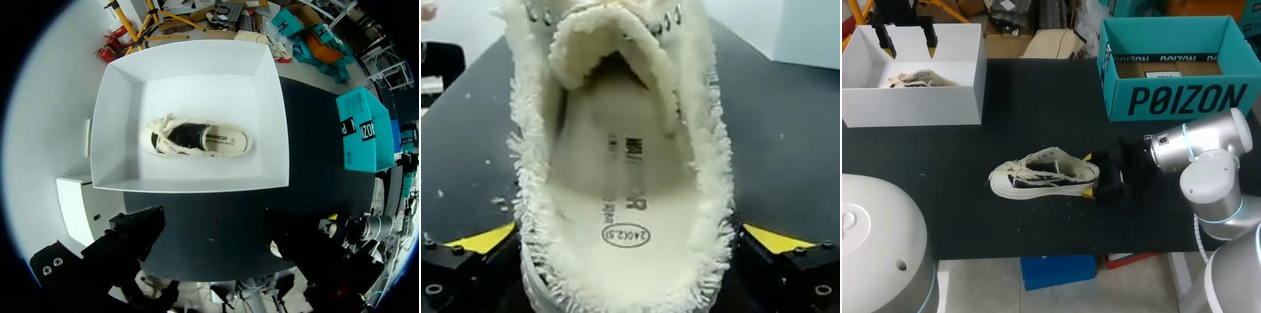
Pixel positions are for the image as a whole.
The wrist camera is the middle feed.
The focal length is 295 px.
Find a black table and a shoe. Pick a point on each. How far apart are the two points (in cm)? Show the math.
Black table: pixel (839, 160), depth: about 18.2 cm
Shoe: pixel (705, 145), depth: about 9.6 cm
Gap in the image plane: about 13.3 cm
Depth gap = 18.2 - 9.6 = 8.6 cm
Distance = sqrt(gap in the image plane^2 + depth gap^2) = sqrt(13.3^2 + 8.6^2) = 15.8 cm
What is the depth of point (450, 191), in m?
0.140
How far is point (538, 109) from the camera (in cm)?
10.6
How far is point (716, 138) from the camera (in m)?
0.096
